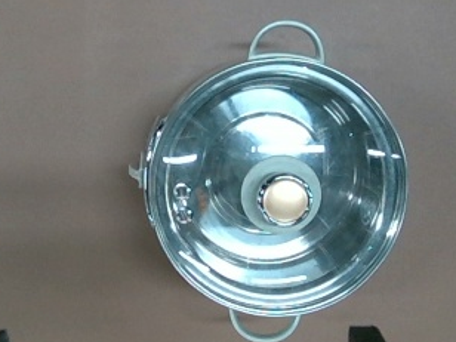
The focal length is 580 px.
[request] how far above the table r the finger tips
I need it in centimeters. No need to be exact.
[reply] 49
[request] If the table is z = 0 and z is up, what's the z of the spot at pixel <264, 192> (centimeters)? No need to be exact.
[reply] 17
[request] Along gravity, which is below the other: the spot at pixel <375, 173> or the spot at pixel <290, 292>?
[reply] spot at pixel <375, 173>
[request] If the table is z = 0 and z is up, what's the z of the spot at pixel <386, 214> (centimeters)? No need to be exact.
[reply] 10
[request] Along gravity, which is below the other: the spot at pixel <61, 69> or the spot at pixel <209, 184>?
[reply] spot at pixel <61, 69>
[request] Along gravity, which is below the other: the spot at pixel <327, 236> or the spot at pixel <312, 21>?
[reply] spot at pixel <312, 21>
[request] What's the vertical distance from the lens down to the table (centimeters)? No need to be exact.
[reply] 65
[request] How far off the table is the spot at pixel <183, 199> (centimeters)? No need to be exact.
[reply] 9
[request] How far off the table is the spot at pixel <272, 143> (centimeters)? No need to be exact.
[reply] 4
